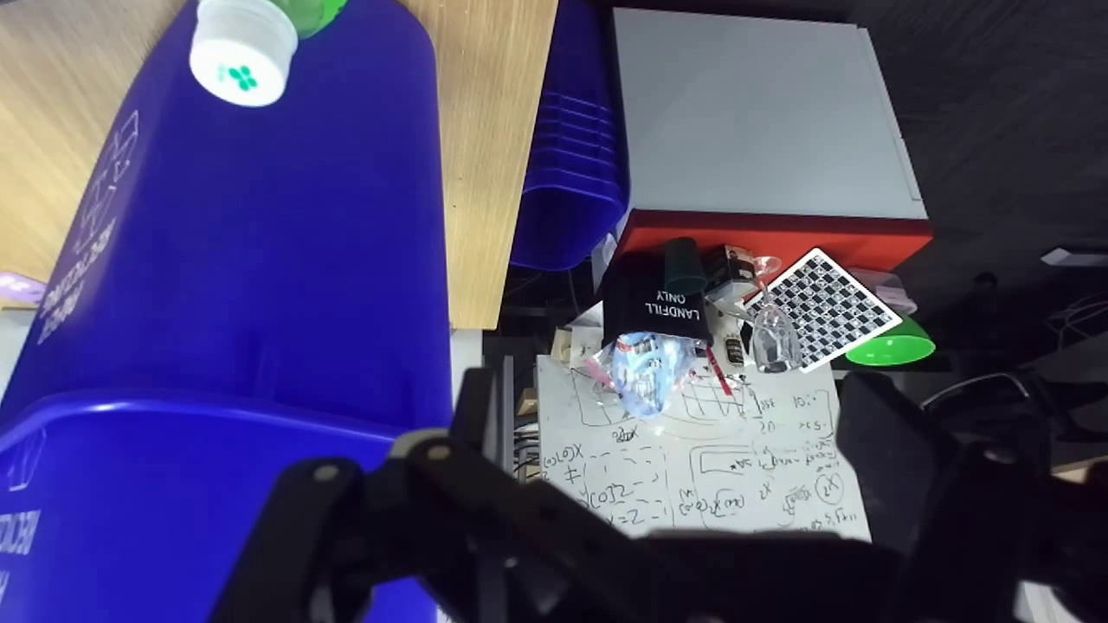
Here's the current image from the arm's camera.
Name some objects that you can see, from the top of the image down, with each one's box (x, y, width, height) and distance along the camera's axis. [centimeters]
1. blue recycling bin: [0, 0, 451, 623]; 27.1 cm
2. green plastic bottle: [190, 0, 157, 107]; 20.8 cm
3. blue recycling bin: [510, 0, 119, 271]; 100.8 cm
4. clear wine glass: [751, 256, 52, 117]; 105.4 cm
5. clear wine glass: [718, 256, 64, 70]; 106.8 cm
6. green bowl: [846, 316, 90, 51]; 104.7 cm
7. crumpled plastic wrapper: [586, 332, 118, 87]; 97.3 cm

